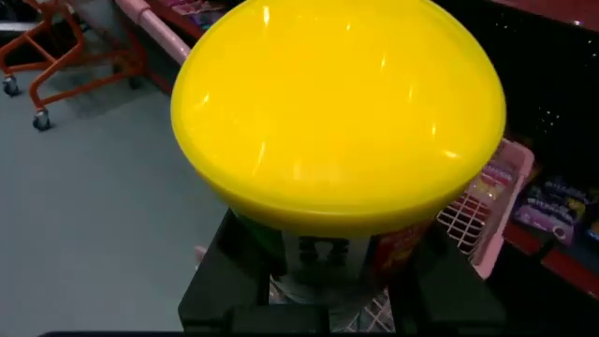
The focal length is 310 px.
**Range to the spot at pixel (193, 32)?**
1.20 m

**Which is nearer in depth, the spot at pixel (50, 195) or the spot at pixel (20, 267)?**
the spot at pixel (20, 267)

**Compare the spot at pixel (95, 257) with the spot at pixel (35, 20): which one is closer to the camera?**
the spot at pixel (95, 257)

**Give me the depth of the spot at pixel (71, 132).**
1.47 m

